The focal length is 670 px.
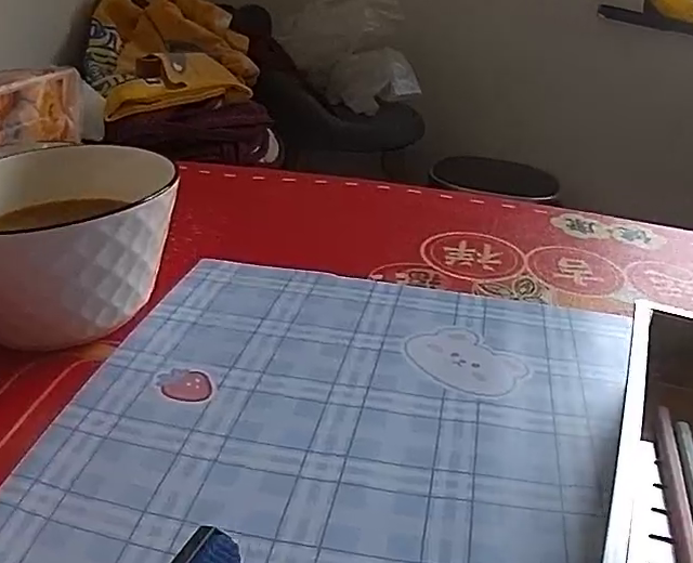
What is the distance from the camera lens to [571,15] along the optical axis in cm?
113.6

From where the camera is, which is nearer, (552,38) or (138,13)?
(138,13)

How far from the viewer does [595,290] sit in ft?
1.379

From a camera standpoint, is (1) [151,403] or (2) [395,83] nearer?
(1) [151,403]

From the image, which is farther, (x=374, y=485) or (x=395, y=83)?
(x=395, y=83)

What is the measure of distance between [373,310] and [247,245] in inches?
4.85

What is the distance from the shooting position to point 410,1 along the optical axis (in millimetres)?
1189

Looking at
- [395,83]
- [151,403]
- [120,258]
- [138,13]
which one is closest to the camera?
[151,403]

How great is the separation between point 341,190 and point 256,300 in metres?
0.217

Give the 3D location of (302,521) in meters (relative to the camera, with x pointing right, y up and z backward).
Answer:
(-0.018, -0.085, -0.229)

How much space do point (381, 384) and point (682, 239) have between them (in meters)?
0.363

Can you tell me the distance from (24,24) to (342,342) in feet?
2.284

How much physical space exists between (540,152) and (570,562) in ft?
3.702

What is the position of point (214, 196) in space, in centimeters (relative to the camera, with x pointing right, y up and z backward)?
(-11.1, 7.0, -54.6)

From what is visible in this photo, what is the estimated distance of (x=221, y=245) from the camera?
45.5cm

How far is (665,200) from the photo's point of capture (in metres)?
1.216

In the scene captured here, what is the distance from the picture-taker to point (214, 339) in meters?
0.343

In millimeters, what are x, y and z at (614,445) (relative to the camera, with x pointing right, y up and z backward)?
(117, -73, -271)

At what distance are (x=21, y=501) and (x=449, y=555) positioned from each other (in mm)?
165

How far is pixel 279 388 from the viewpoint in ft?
1.003

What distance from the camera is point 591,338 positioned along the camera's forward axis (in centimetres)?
35.9

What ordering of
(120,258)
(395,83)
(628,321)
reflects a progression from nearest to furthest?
(120,258)
(628,321)
(395,83)

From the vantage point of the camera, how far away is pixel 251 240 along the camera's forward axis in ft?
1.520
